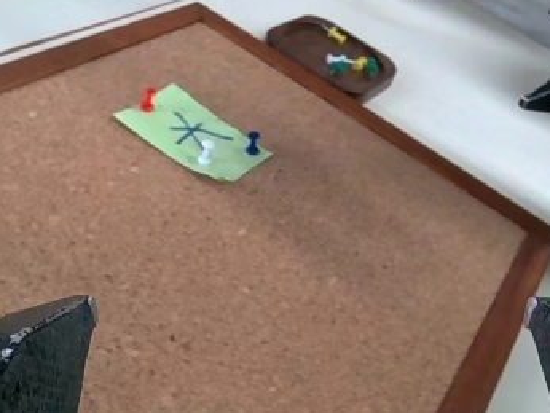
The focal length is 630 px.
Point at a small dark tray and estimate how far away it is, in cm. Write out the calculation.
Position in the image: (286, 42)
Opposite edges: (285, 24), (386, 87)
Span in pixels = sqrt((386 - 285)**2 + (87 - 24)**2) = 119 px
Physical span ~ 9.1 cm
Distance = focal length * physical span / span in pixels = 630 * 9.1 / 119 = 48.2 cm
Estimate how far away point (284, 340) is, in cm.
26.1
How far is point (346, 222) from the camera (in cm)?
32.8
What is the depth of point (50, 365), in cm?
8.5
